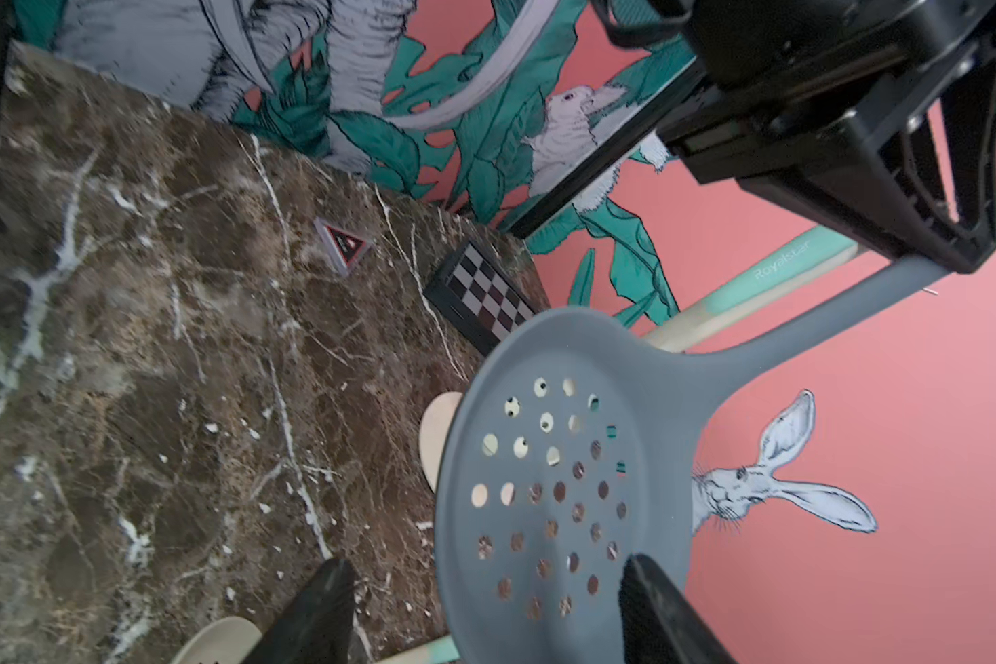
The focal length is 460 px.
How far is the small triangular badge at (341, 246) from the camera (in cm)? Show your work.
True size ≈ 6.0 cm
Opposite edges: (315, 225), (358, 260)
Size in pixels = √((358 - 315)² + (260 - 225)²) = 55 px
Depth = focal length · true size / size in pixels = 460 · 6.0 / 55 = 50.2 cm
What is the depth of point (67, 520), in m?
0.264
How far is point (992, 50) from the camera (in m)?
0.121
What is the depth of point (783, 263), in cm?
29.0
